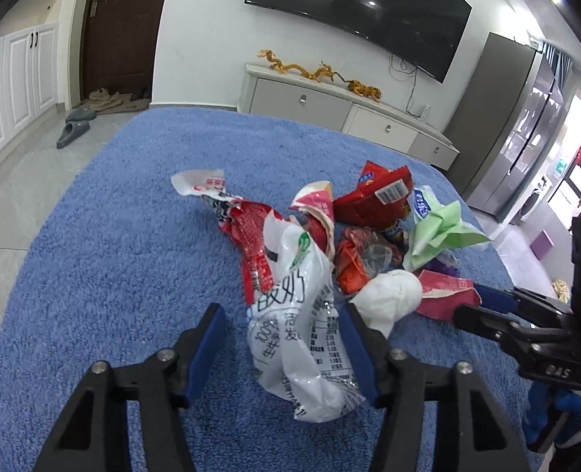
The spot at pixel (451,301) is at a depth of 15 centimeters.
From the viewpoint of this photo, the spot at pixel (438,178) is 40 centimeters away.
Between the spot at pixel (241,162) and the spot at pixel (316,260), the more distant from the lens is the spot at pixel (241,162).
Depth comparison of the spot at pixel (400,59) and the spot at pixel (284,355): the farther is the spot at pixel (400,59).
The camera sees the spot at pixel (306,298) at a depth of 10 centimeters.
